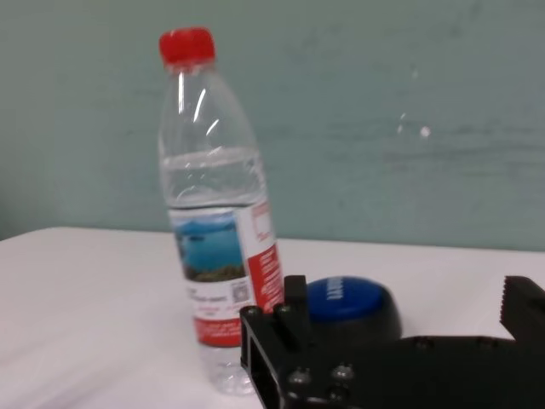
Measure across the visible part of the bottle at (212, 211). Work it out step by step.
Actual span ≈ 5.9 cm
Opposite edges: (170, 219), (267, 201)
Span in the image = sqrt((267 - 170)^2 + (219 - 201)^2) = 99 px
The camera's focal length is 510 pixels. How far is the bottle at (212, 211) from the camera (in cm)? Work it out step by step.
Distance from the camera = focal length * actual span / span in the image = 510 * 5.9 / 99 = 30.4 cm
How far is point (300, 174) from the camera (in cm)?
62.2
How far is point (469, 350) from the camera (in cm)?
11.9
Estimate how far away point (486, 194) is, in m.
0.506
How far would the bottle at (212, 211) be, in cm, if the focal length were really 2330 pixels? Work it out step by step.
Distance from the camera = focal length * actual span / span in the image = 2330 * 5.9 / 99 = 138.9 cm
